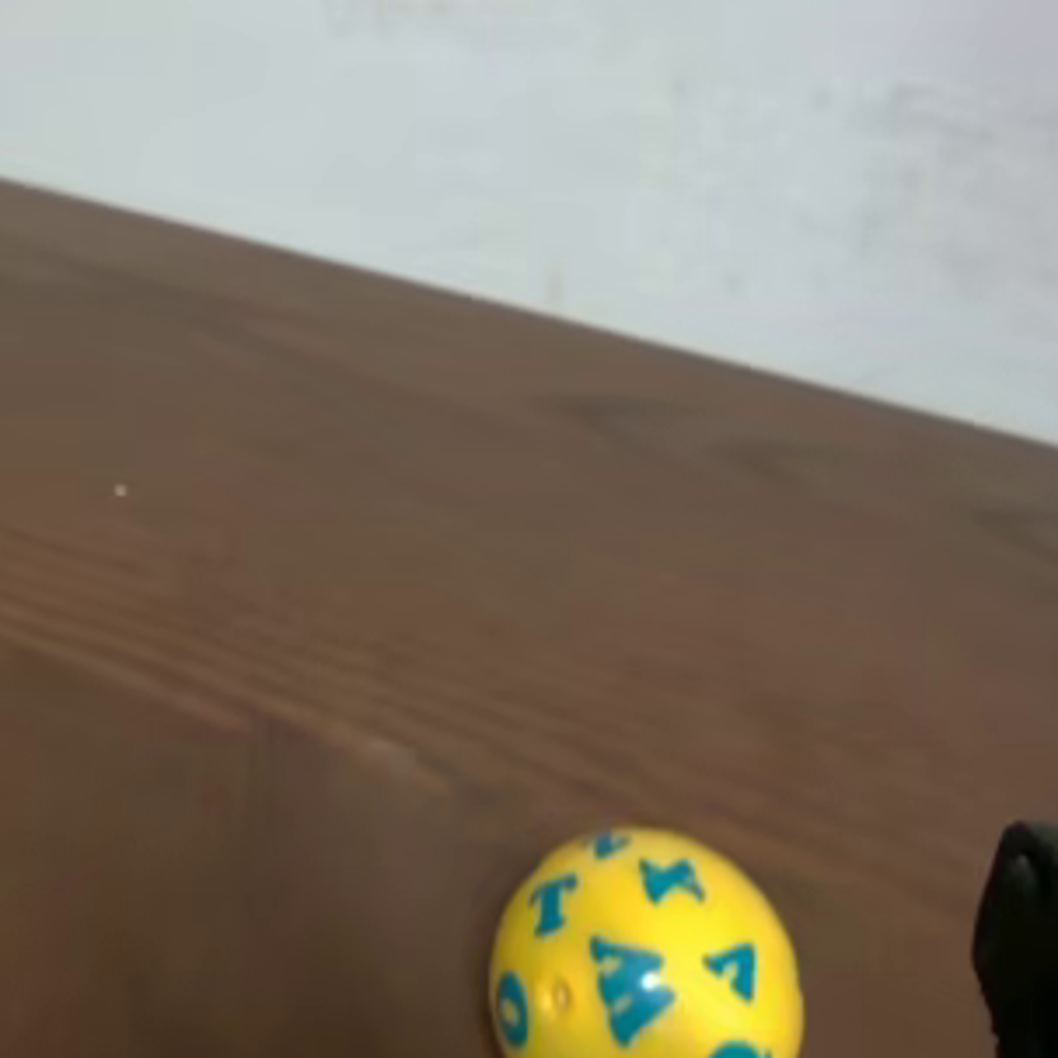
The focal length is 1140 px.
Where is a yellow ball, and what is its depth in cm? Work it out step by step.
Position in the image: (644, 989)
Opposite edges: (490, 968), (794, 968)
Size in the image = 794 - 490 = 304 px
Physical size: about 6.0 cm
Depth = focal length * physical size / size in the image = 1140 * 6.0 / 304 = 22.5 cm
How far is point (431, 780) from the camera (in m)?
0.324
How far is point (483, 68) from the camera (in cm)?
55.6
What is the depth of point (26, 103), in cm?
62.4
